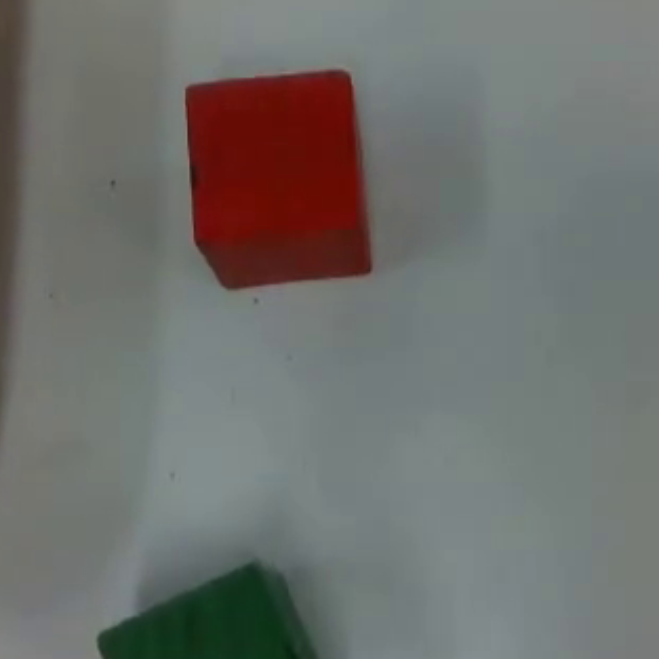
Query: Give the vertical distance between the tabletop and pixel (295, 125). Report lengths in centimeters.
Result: 5.0 centimetres
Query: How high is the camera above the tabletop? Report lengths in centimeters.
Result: 39.7 centimetres
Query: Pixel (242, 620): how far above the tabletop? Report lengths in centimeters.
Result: 5.0 centimetres
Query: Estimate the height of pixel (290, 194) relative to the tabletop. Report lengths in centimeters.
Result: 5.1 centimetres
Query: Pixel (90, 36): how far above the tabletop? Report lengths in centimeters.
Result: 0.0 centimetres
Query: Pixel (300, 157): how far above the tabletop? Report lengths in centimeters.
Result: 5.0 centimetres
